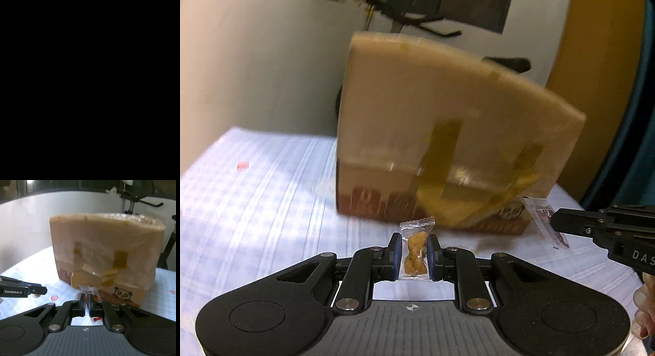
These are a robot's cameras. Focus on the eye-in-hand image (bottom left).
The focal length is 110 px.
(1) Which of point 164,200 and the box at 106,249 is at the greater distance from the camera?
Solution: point 164,200
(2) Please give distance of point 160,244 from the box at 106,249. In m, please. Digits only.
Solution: 0.105
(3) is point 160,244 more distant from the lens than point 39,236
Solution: no
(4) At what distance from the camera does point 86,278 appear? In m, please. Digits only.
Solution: 0.273
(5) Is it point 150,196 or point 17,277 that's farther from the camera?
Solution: point 150,196
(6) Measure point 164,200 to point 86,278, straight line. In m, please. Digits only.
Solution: 1.279
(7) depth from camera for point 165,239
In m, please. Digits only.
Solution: 0.961
